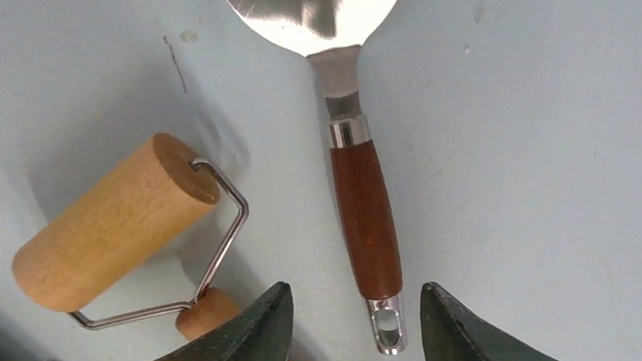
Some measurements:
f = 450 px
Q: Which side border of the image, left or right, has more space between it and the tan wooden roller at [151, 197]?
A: right
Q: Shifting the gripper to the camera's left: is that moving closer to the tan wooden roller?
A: yes
